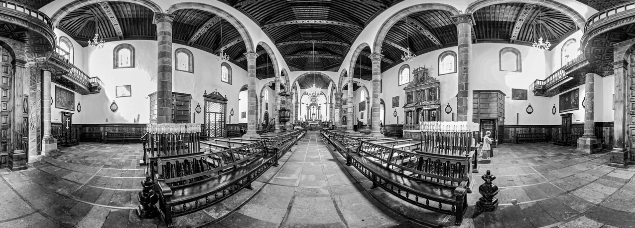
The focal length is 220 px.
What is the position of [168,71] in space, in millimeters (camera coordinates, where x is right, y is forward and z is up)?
(-5702, 8376, 1626)

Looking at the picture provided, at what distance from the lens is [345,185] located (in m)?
3.89

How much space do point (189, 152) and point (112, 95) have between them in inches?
351

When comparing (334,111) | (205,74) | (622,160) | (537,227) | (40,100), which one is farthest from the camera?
(334,111)

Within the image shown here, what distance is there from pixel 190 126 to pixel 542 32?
18.0 meters

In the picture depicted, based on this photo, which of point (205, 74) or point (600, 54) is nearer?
point (600, 54)

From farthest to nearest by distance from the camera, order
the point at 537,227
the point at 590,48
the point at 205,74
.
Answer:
the point at 205,74 → the point at 590,48 → the point at 537,227

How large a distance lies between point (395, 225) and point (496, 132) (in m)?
14.1

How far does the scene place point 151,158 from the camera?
367cm

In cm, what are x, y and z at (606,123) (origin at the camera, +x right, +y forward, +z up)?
(1238, 886, -42)

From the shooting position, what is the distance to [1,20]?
501cm

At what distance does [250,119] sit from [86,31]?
8590mm

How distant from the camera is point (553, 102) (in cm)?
1274

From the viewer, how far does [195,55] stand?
49.2 feet

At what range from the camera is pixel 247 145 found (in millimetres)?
5538

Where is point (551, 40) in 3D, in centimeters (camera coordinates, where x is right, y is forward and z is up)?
(1330, 1176, 419)

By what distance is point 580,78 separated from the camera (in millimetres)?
9789

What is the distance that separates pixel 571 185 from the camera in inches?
149

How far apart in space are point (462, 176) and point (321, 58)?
2093cm

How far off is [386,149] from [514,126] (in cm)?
1237

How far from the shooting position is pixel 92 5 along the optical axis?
9.71 metres

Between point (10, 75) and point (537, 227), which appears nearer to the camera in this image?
point (537, 227)

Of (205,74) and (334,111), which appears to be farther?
(334,111)
